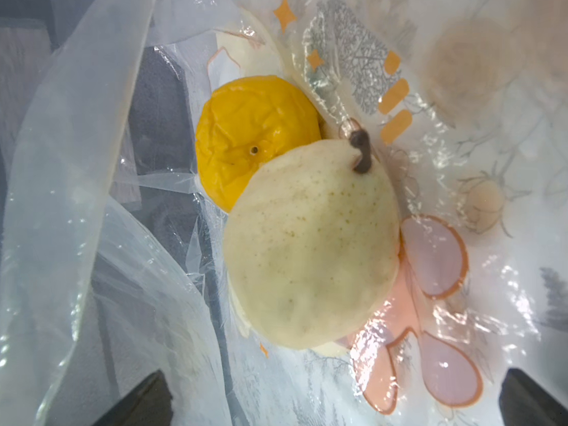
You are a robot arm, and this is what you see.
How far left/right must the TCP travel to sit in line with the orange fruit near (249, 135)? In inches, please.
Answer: left 1.6 inches
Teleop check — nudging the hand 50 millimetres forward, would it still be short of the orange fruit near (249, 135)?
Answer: yes
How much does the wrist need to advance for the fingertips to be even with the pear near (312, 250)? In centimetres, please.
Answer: 4.0 centimetres
